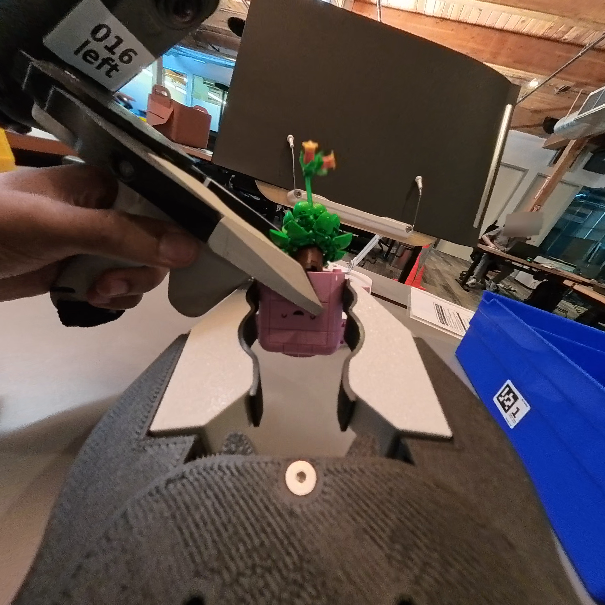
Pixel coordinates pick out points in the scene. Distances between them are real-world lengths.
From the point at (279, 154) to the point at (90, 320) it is 34.8 centimeters.
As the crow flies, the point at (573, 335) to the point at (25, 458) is 55.7 centimeters.
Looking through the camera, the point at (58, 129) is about 9.9 centimeters away.
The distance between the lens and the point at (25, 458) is 13.4 centimeters.
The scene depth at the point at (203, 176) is 15.9 centimeters.
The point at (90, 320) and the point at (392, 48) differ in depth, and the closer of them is the point at (90, 320).
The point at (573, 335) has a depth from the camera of 34.5 centimeters.
